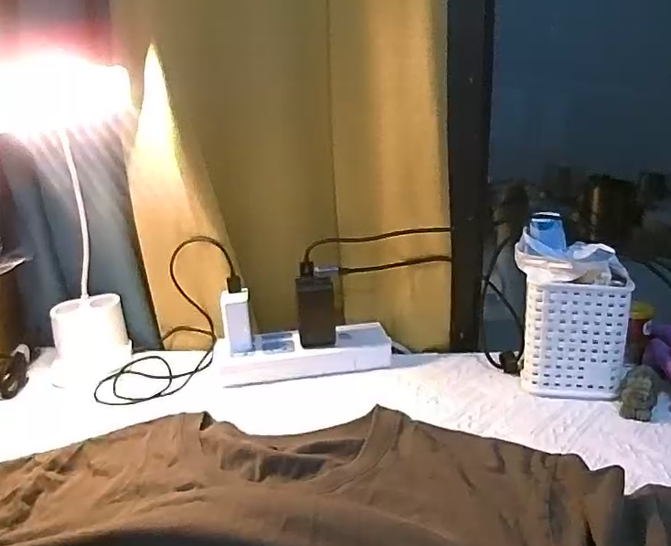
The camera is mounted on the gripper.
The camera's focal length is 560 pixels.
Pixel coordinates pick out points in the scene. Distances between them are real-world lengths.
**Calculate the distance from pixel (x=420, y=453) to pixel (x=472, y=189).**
approx. 26.2 cm

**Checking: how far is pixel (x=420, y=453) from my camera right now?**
approx. 40.6 cm

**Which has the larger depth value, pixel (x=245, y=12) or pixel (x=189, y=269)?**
pixel (x=189, y=269)

